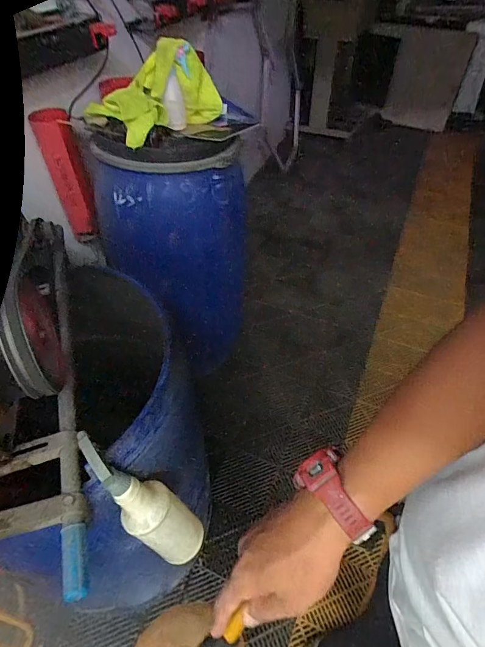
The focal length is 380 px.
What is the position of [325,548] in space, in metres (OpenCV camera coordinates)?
(0.068, 0.184, 0.312)

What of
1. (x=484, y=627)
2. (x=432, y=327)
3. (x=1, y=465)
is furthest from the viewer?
(x=432, y=327)

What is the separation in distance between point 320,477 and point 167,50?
106.5 centimetres

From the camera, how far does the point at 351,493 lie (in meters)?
0.317

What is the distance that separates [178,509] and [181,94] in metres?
1.029

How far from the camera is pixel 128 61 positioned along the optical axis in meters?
1.226

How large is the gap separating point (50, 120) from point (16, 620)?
128.6cm

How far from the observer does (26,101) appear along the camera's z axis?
1.197 metres

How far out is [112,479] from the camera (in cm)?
53.4

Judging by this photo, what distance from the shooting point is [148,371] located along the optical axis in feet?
2.976

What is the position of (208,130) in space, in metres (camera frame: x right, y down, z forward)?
(-0.096, -0.546, 1.080)

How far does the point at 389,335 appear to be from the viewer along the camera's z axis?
1860 mm

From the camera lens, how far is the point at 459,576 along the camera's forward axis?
0.305m

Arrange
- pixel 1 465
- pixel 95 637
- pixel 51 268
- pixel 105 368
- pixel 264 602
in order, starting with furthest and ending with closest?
1. pixel 95 637
2. pixel 105 368
3. pixel 51 268
4. pixel 1 465
5. pixel 264 602

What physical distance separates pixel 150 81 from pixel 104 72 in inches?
14.31

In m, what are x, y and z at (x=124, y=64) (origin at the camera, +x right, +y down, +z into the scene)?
(-0.381, -0.838, 1.234)

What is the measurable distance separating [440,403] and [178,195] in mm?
926

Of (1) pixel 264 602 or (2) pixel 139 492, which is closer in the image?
(1) pixel 264 602

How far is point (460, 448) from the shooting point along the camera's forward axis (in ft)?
1.014

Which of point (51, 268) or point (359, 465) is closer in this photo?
point (359, 465)

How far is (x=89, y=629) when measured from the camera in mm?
1045

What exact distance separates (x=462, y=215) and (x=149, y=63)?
4.978 feet

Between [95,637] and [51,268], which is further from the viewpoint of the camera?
[95,637]
